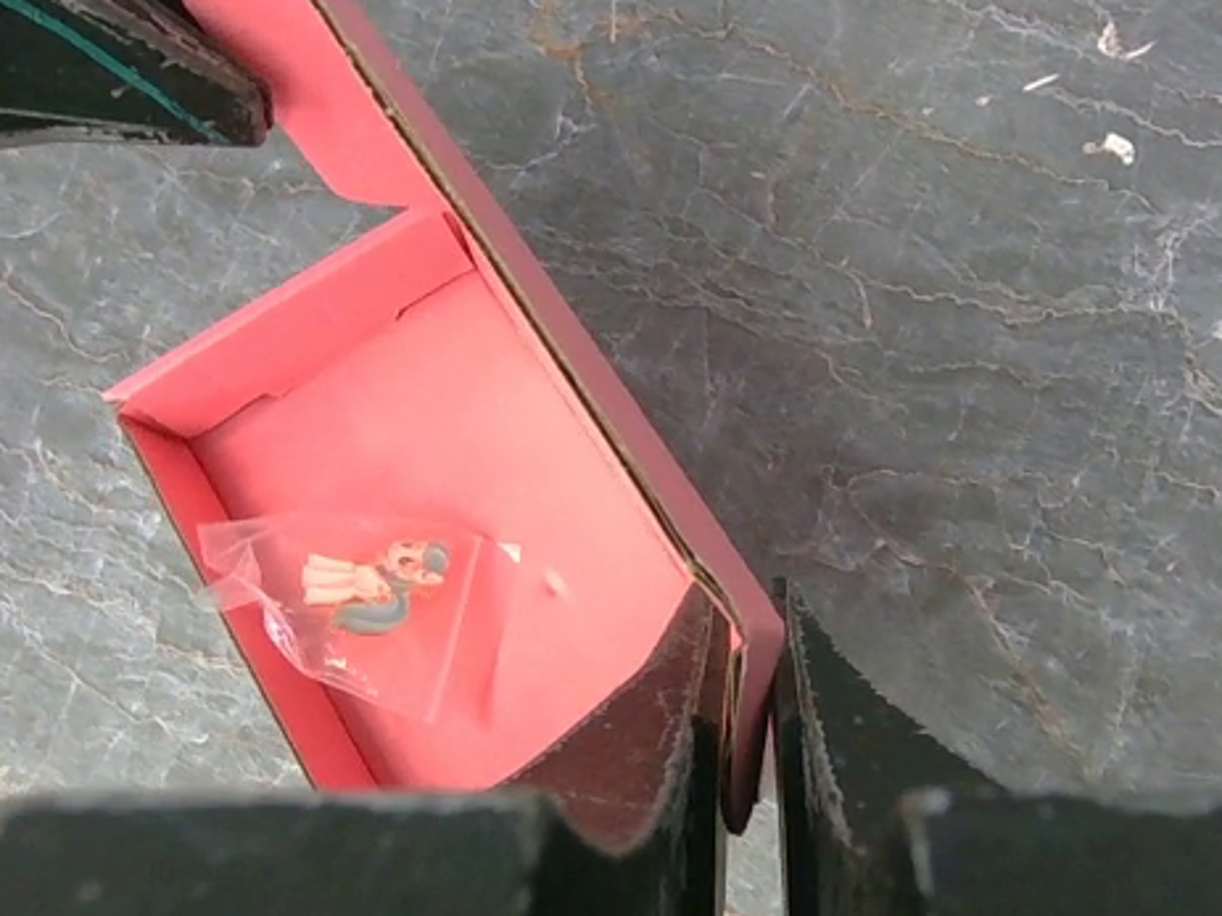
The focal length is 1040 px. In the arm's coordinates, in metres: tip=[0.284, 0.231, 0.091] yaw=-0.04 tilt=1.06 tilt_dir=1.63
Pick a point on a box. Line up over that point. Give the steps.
Box: at (418, 373)
Spot straight below the gripper: (812, 621)
Offset right in the image ≈ -0.085 m
Offset up in the image ≈ 0.055 m
Image right, in the arm's axes = (cos(yaw), sin(yaw)) = (cos(-0.04), sin(-0.04)) = (0.999, -0.040)
Image up, in the arm's axes = (-sin(yaw), cos(yaw)) = (0.040, 0.999)
Move = offset right × image right + offset up × image up = -0.085 × (0.999, -0.040) + 0.055 × (0.040, 0.999) = (-0.083, 0.058) m
New position = tip + move = (0.284, 0.231) + (-0.083, 0.058) = (0.201, 0.289) m
Length of the move = √((-0.083)² + 0.058²) = 0.101 m
Lined up already (within 0.02 m)? 0.101 ≥ 0.02, so no
